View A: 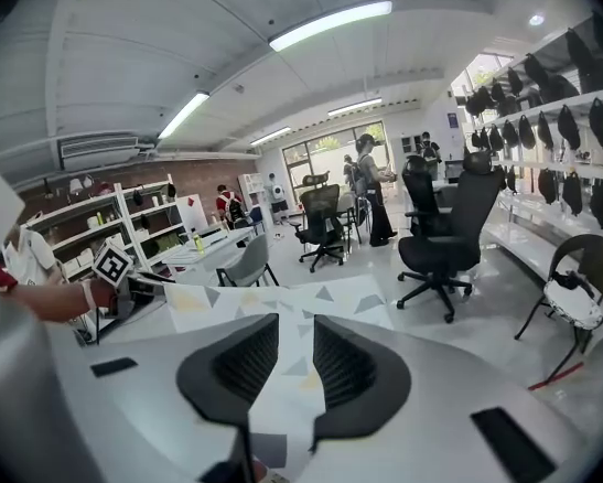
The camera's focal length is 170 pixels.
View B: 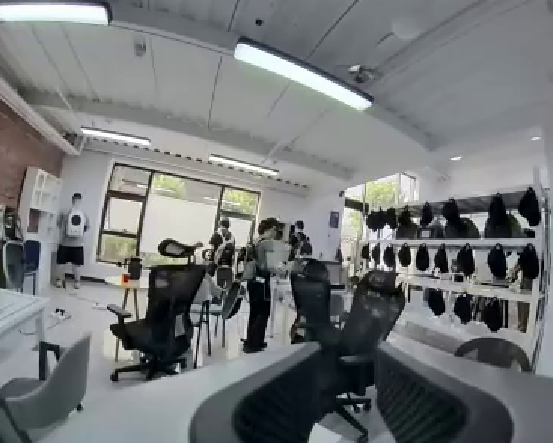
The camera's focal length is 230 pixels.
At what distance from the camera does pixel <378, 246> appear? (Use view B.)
about 2.42 m
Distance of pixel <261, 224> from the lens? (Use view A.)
about 4.44 m
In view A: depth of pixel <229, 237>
about 1.51 m
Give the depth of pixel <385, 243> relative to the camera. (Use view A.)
about 2.27 m
